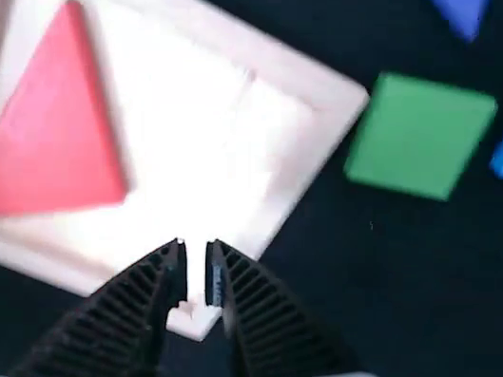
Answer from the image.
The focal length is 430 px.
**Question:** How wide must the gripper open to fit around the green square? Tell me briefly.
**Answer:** Just about 1.5 in.

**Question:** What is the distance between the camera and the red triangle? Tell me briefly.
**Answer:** Roughly 5.9 in.

